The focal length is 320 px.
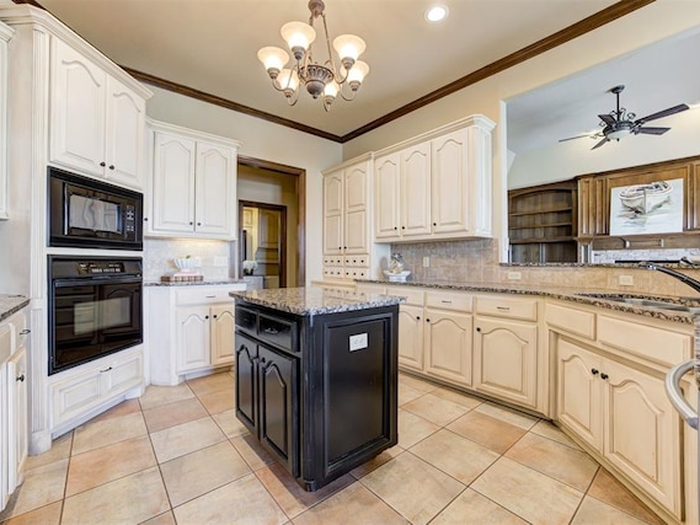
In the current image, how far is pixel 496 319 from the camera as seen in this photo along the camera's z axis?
8.26ft

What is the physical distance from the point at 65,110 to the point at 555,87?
12.8 feet

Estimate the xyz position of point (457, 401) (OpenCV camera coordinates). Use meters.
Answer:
(0.85, 1.12, 2.62)

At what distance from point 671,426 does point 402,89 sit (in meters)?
3.41

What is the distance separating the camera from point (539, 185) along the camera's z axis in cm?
469

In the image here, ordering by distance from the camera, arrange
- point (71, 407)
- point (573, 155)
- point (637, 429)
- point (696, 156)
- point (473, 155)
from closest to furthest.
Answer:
point (637, 429) → point (71, 407) → point (473, 155) → point (696, 156) → point (573, 155)

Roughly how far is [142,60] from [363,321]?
323 centimetres

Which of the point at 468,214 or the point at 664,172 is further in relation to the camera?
the point at 664,172

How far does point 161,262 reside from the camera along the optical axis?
3.22 meters

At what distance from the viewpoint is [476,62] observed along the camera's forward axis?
3046 mm

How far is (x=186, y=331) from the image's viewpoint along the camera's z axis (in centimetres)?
291

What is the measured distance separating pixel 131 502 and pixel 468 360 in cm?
236

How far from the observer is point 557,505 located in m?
1.51

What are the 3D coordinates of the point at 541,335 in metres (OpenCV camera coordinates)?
(1.33, 0.51, 2.29)

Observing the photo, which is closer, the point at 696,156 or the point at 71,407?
the point at 71,407

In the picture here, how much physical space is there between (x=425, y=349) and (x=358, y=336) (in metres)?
1.59

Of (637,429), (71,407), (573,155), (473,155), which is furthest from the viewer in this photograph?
(573,155)

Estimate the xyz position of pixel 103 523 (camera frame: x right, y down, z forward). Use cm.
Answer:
(-105, 111, 132)

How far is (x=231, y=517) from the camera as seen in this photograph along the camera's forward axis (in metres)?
1.38

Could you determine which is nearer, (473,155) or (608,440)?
(608,440)

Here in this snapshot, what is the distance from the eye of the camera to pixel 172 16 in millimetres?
2401

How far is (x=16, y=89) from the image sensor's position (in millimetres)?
1761

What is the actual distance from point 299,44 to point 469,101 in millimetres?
2146
